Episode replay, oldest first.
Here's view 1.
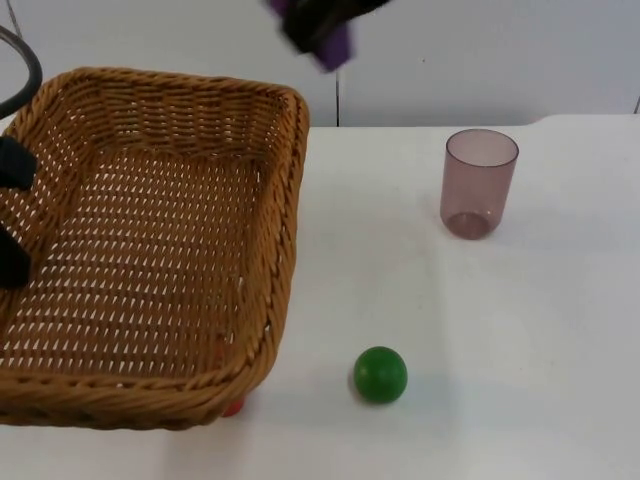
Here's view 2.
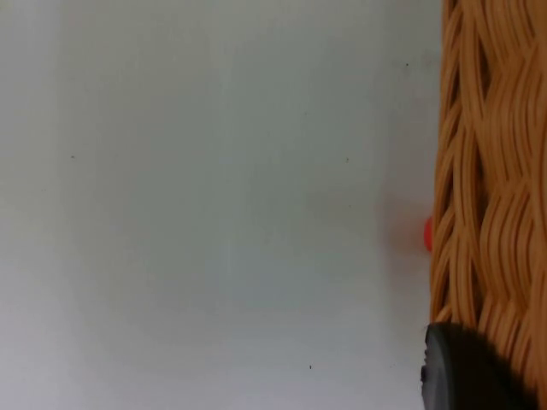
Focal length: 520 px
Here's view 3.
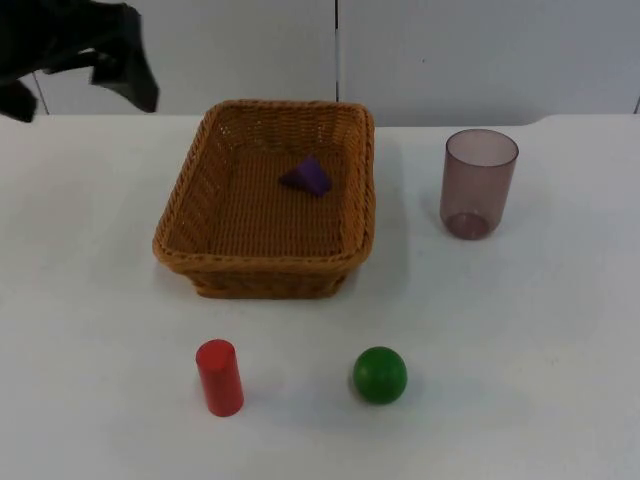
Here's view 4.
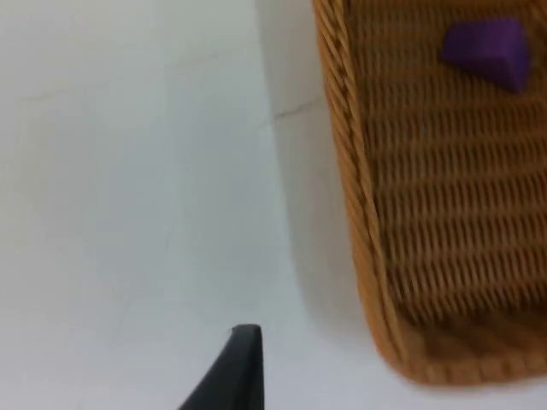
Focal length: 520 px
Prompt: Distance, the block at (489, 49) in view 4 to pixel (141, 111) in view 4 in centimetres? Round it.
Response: about 23 cm

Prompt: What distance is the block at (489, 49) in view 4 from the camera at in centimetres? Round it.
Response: about 35 cm

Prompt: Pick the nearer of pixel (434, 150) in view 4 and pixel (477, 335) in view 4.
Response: pixel (477, 335) in view 4

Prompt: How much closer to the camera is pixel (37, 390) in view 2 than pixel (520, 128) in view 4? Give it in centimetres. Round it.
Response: 12 cm

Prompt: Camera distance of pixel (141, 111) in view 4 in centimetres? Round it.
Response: about 34 cm

